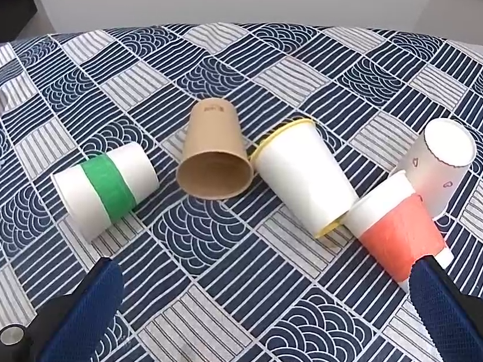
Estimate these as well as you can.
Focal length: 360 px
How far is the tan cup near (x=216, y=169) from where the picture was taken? About 34.7 centimeters from the camera.
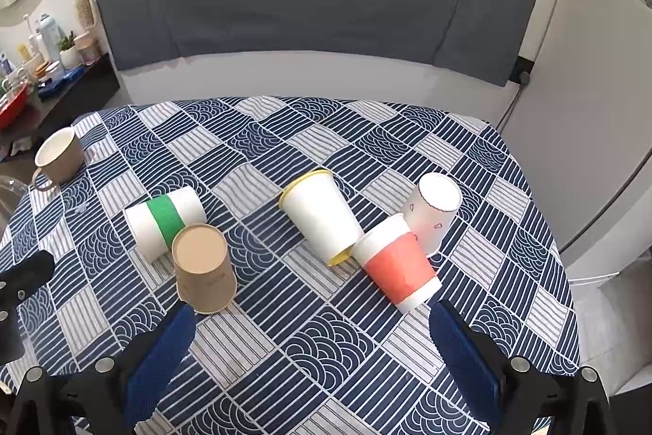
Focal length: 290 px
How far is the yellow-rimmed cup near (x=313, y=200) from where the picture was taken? About 30.7 centimeters from the camera.
